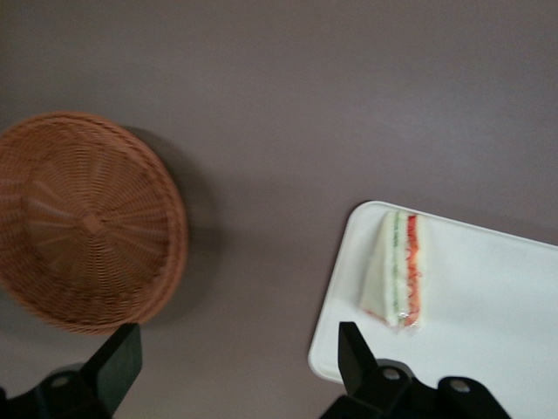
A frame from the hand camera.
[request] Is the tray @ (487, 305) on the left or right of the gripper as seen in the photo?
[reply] right
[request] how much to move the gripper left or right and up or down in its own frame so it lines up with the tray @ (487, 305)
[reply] 11.4 inches right, 4.6 inches down
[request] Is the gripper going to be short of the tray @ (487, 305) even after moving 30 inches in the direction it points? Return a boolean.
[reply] false
